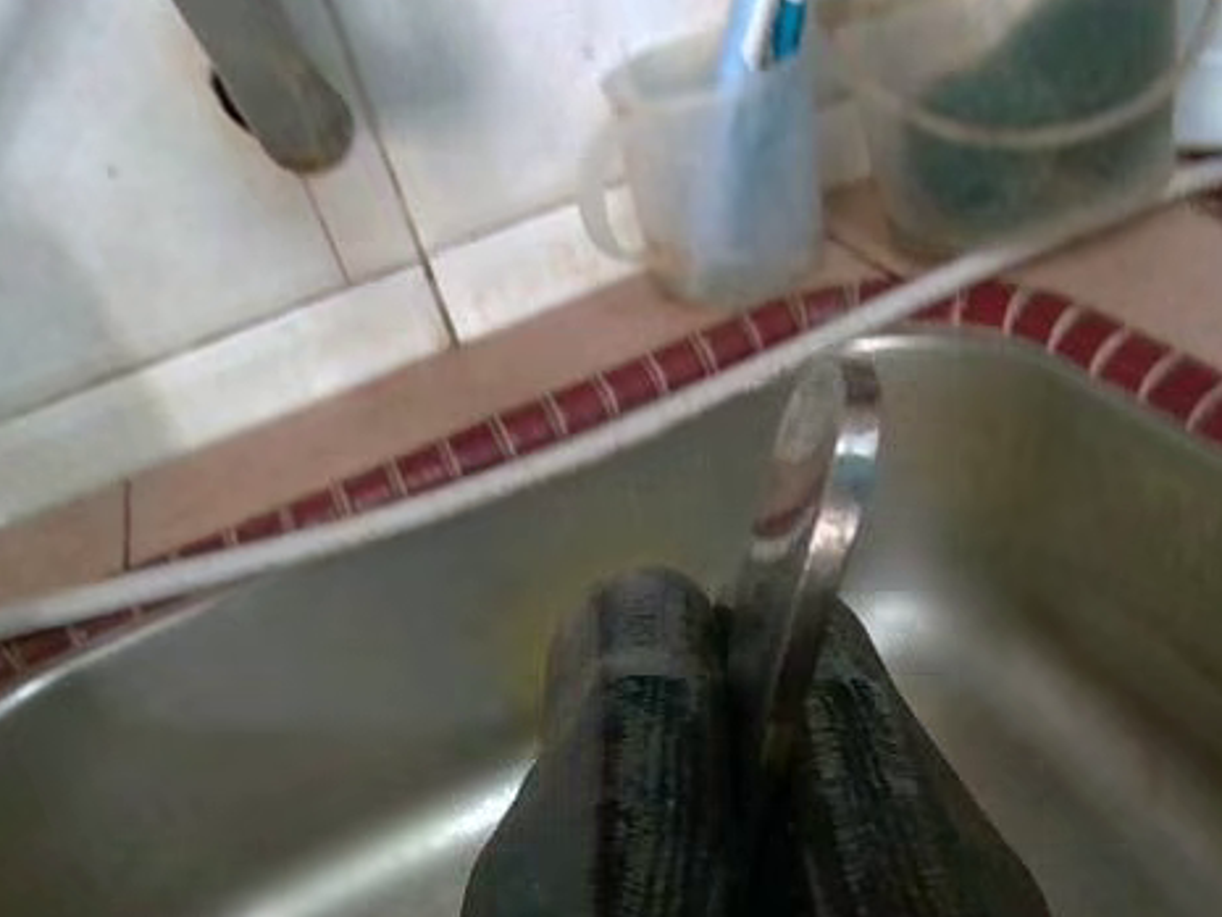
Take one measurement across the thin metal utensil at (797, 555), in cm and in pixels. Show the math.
Real span: about 2.8 cm
Edges: (742, 757), (853, 357)
Span in the image = sqrt((853 - 742)^2 + (757 - 357)^2) = 415 px
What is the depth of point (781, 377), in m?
0.359
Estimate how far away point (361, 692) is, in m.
0.371
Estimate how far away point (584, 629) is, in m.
0.084
